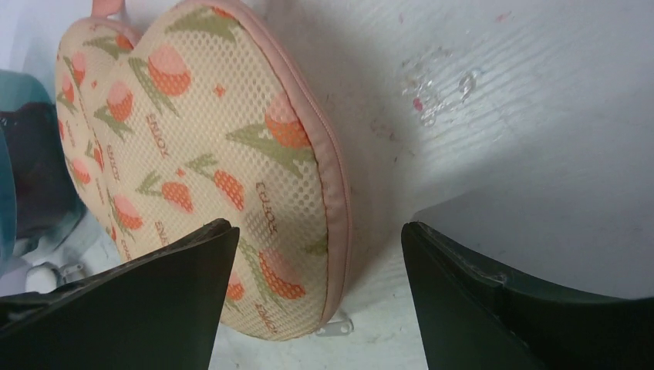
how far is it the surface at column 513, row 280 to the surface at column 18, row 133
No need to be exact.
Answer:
47 cm.
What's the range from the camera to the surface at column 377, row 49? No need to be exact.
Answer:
14 cm.
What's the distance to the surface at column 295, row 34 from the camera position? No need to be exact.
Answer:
17 cm.
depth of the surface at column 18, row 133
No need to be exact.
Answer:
35 cm.
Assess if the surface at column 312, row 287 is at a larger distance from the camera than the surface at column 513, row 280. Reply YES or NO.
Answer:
YES.
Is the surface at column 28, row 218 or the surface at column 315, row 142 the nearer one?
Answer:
The surface at column 315, row 142.
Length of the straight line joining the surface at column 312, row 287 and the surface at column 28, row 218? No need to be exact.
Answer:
38 cm.
